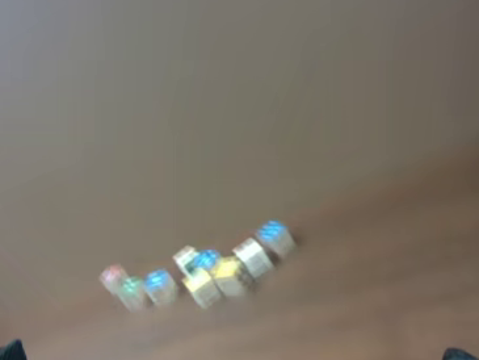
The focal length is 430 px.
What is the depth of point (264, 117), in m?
0.594
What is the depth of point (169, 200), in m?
0.680
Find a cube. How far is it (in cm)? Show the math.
Position in the image: (200, 284)
Opposite edges: (192, 273), (212, 303)
Apparent size = sqrt((212 - 192)^2 + (303 - 273)^2) = 36 px
Real size ≈ 4.4 cm
Distance from the camera = focal length * real size / apparent size = 430 * 4.4 / 36 = 52.6 cm
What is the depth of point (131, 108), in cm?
61.9
